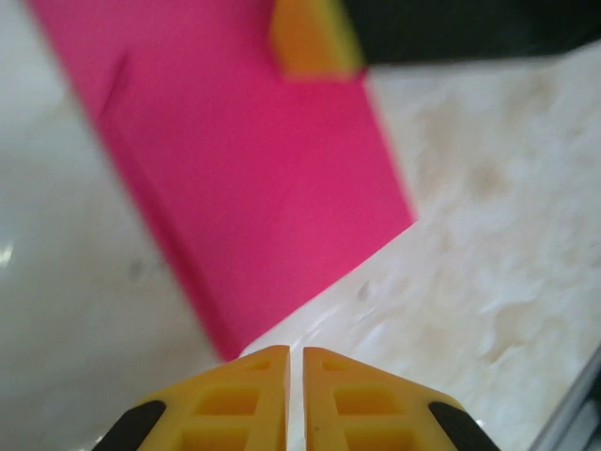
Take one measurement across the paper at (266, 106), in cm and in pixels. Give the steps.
True size ≈ 6.8 cm
Endpoints: (125, 182), (360, 56)
Size in the image = √((360 - 125)² + (182 - 56)²) = 267 px
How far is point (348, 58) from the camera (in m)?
0.081
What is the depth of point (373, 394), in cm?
7.0
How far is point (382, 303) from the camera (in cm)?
14.6
